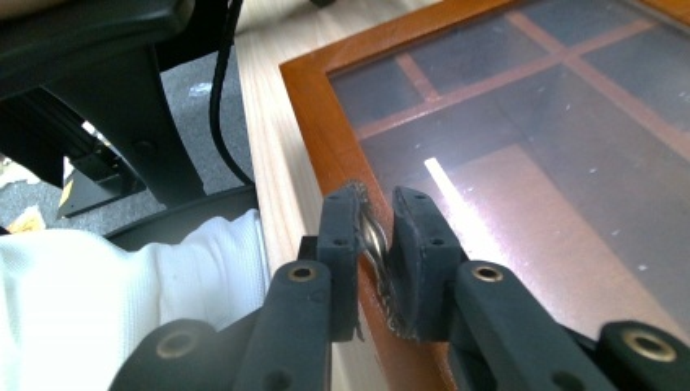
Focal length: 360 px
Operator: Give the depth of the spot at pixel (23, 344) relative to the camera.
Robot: approx. 21.3 cm
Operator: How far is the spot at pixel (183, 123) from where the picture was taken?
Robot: approx. 141.9 cm
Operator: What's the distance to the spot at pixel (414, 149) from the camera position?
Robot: approx. 18.5 cm
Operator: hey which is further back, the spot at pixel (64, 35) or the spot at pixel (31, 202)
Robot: the spot at pixel (31, 202)
